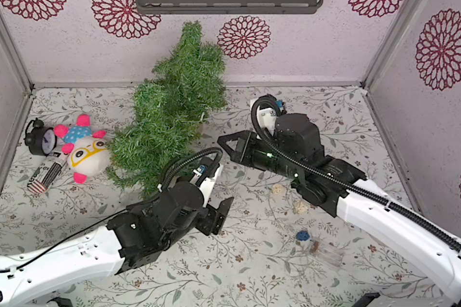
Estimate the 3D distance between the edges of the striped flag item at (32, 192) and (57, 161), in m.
0.10
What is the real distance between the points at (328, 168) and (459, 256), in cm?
19.7
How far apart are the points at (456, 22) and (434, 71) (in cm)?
14.0
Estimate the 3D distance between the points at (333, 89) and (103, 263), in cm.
100.2
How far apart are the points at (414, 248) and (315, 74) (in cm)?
87.9
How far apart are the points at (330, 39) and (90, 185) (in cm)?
86.2
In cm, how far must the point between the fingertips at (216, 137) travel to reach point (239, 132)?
6.6
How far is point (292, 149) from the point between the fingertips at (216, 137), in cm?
20.1
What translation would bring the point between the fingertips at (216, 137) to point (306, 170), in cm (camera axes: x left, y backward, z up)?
-13.3, 16.9, -4.6
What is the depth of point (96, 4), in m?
1.04
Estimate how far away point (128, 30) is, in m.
1.12
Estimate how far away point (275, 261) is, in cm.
86.1
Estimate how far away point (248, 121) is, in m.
1.14
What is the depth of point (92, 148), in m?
0.98
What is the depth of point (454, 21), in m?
0.90
